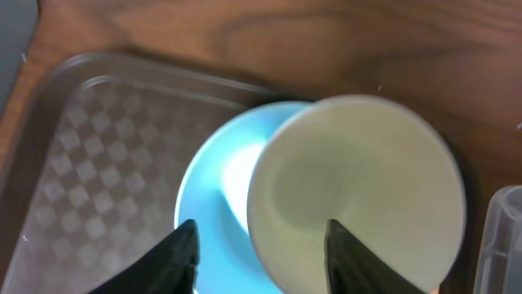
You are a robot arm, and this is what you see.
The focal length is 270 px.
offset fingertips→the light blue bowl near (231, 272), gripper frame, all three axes left: 16 mm, down: 58 mm, forward: 36 mm
